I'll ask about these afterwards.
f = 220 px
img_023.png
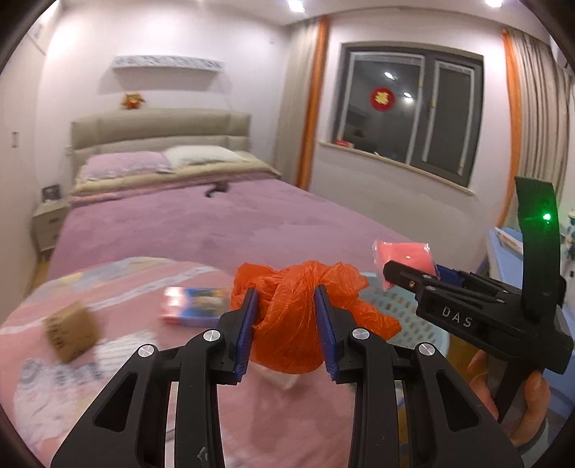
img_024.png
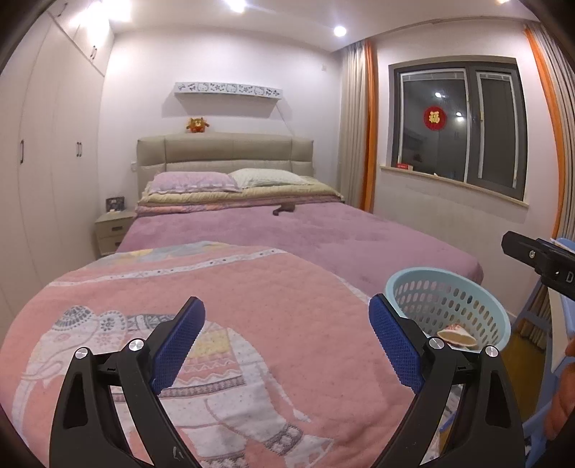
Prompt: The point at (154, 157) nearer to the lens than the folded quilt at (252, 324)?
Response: No.

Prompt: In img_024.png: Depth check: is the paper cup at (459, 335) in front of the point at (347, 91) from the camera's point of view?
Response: Yes.

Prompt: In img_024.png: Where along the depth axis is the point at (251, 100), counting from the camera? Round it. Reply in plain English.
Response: From where the picture was taken, the point at (251, 100) is about 2.0m away.

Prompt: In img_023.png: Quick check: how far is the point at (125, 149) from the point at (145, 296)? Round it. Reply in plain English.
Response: In the real scene, the point at (125, 149) and the point at (145, 296) are separated by 1.8m, point to point.

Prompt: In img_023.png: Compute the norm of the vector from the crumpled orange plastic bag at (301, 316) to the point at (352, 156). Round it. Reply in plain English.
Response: Measured in 3D, the distance from the crumpled orange plastic bag at (301, 316) to the point at (352, 156) is 2.2m.

